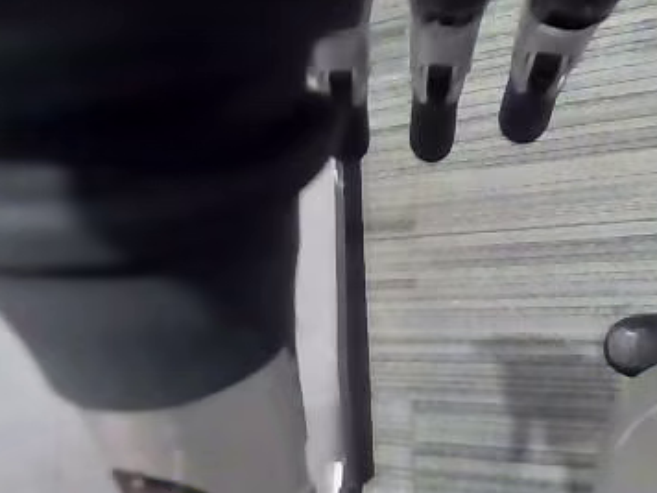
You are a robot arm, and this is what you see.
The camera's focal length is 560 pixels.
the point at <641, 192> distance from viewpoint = 0.531 metres
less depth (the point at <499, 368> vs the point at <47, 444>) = The point at <47, 444>
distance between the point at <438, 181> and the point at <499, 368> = 0.215 metres
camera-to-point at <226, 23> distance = 0.048 metres
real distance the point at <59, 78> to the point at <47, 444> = 0.323 metres
